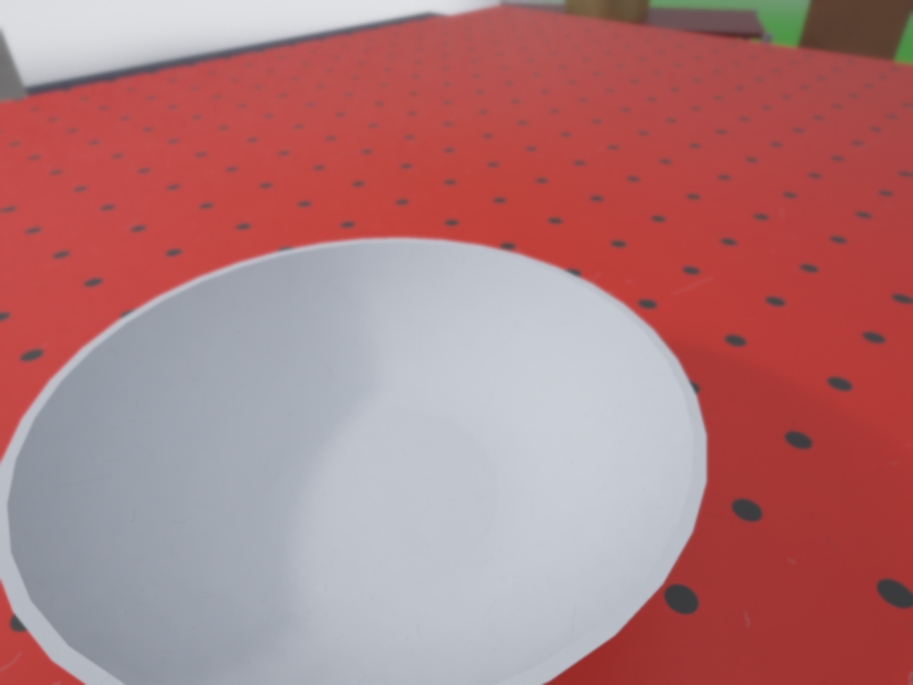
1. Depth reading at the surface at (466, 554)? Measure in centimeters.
About 17.5 centimetres.
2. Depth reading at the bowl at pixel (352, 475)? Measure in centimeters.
About 19.8 centimetres.
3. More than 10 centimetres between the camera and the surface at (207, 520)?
Yes.
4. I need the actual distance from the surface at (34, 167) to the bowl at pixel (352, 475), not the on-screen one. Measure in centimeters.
About 36.7 centimetres.
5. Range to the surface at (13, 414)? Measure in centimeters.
About 22.8 centimetres.
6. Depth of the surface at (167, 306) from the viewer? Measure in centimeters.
About 20.7 centimetres.
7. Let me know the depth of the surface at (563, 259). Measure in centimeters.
About 31.5 centimetres.
